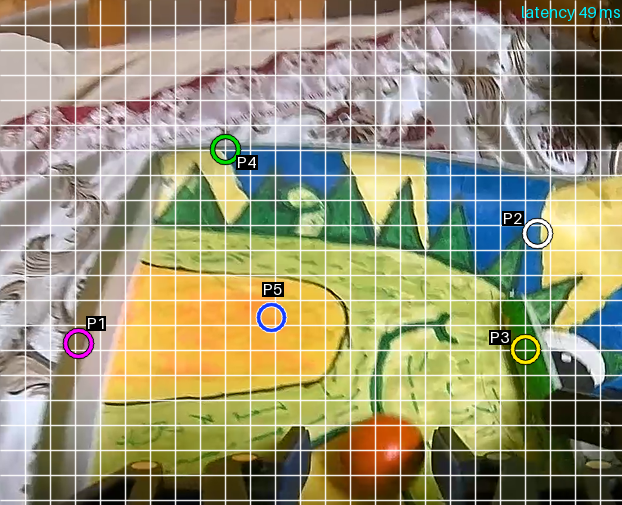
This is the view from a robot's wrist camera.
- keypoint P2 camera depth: 29 cm.
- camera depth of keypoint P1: 18 cm.
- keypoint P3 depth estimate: 20 cm.
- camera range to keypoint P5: 22 cm.
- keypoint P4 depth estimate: 28 cm.
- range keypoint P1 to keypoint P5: 9 cm.
